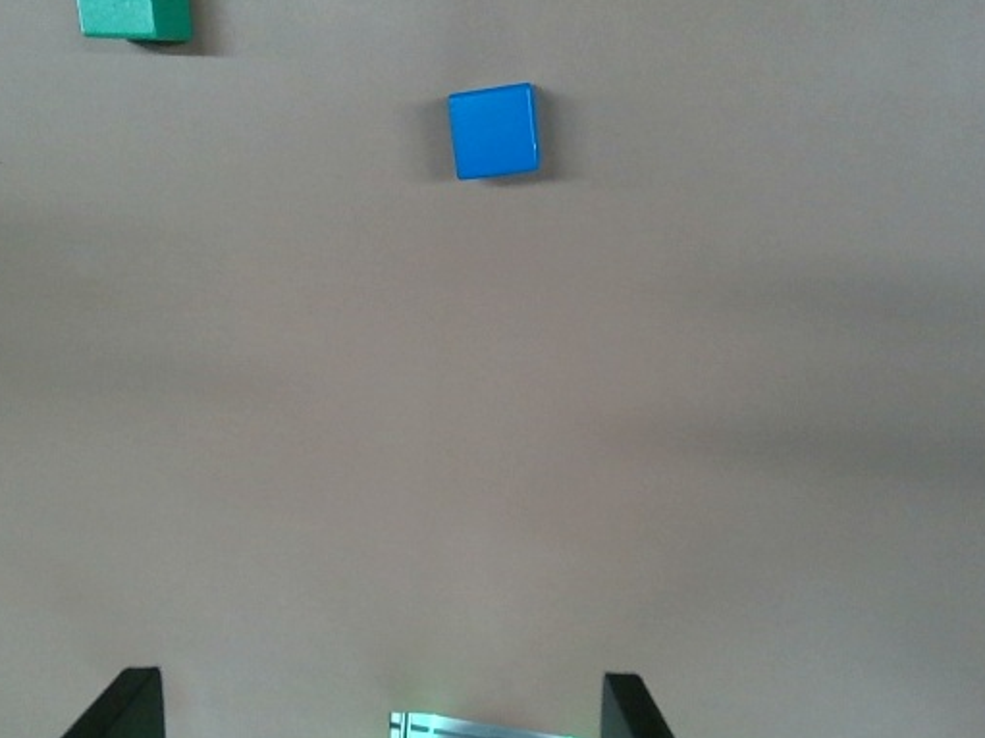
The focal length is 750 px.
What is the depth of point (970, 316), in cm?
49.3
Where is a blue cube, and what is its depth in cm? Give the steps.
Pixel: (494, 131)
Edge pixels: (490, 87), (501, 176)
Apparent size = sqrt((501 - 490)^2 + (176 - 87)^2) = 90 px
Physical size: about 5.2 cm
Distance = focal length * physical size / apparent size = 750 * 5.2 / 90 = 43.3 cm
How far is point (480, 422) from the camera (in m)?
0.577
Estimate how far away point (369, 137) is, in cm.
50.2
